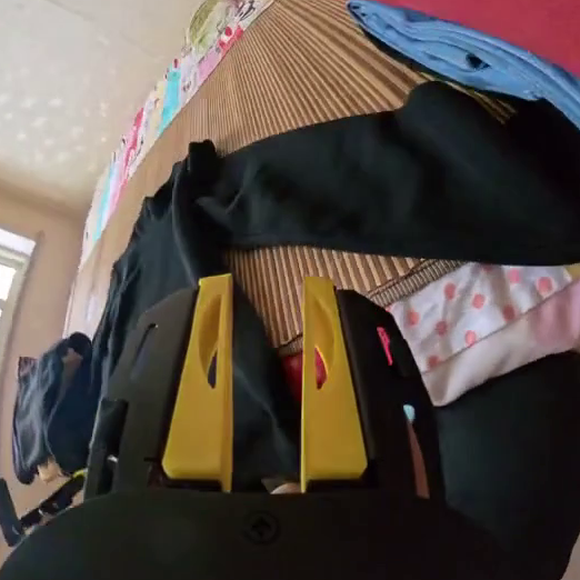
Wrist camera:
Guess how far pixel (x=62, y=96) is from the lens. About 1.377 metres from the camera.
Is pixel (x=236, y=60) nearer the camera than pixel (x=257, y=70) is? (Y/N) N.
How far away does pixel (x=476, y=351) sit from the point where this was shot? Its depth is about 0.199 metres.
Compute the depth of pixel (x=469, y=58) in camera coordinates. Estimated at 0.157 metres.
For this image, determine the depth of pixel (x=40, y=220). It's roughly 1.916 metres from the lens.
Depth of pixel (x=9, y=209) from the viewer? Somewhere near 1.748 metres.
